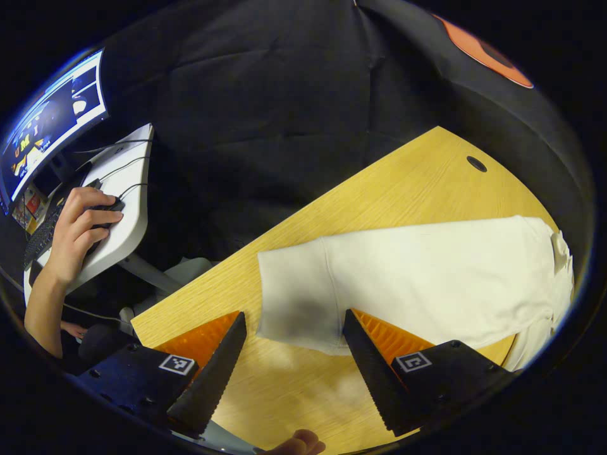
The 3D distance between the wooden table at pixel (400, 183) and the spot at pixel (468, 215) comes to 4.6 in.
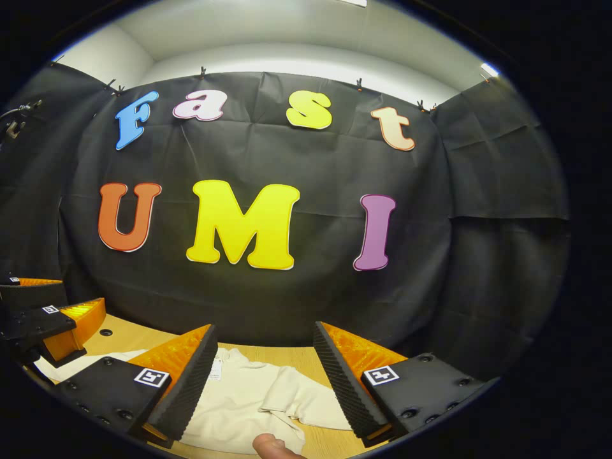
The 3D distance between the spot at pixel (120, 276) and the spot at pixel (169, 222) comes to 13.8 in.
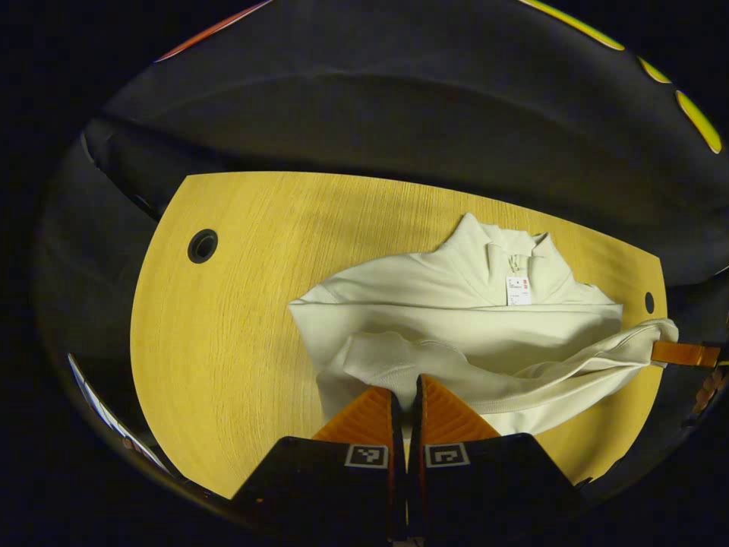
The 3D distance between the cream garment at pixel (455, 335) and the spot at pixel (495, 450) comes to 7.7 in.
